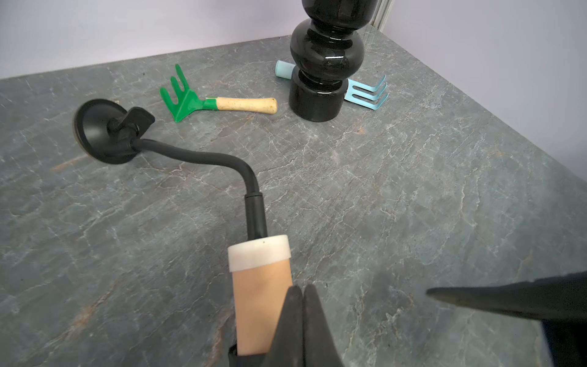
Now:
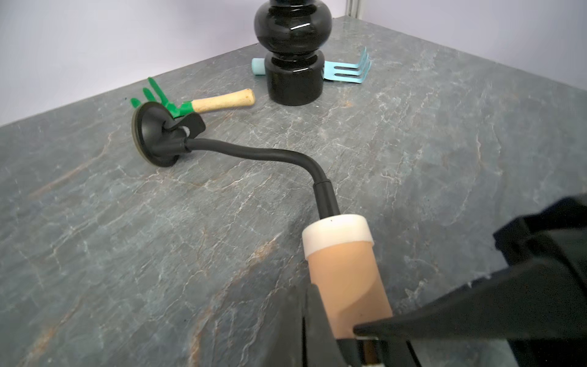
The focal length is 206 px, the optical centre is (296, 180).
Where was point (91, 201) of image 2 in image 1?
[116, 186]
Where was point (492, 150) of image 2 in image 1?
[472, 203]
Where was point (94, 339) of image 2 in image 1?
[130, 321]
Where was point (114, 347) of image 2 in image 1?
[148, 330]
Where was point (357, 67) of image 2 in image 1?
[373, 91]
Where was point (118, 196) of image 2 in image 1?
[143, 186]
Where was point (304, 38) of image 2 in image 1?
[335, 69]
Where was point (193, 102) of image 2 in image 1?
[218, 99]
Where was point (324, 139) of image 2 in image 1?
[336, 163]
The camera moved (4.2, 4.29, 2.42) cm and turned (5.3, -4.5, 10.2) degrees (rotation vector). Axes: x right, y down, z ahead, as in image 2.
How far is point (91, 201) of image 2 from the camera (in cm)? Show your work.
Same point in image 1: (116, 186)
Lens distortion: small
Corrected for the turn = (116, 186) rotated by (-5.3, 4.5, -10.2) degrees = (146, 233)
Parallax in x = 146 - 91 = 55 px
Pixels from centre = 146 - 296 = -150 px
Depth = (focal length × move right - pixels from centre × move ahead) / parallax = (206 × 4.2 - (-150) × 2.42) / 55 = (865.2 - (-363)) / 55 = 1228.2 / 55 = 22.3 cm
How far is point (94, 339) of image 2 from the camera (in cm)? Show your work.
Same point in image 1: (130, 321)
Lens distortion: small, but non-square pixels can throw off triangulation
Depth by eye ≈ 14.9 cm
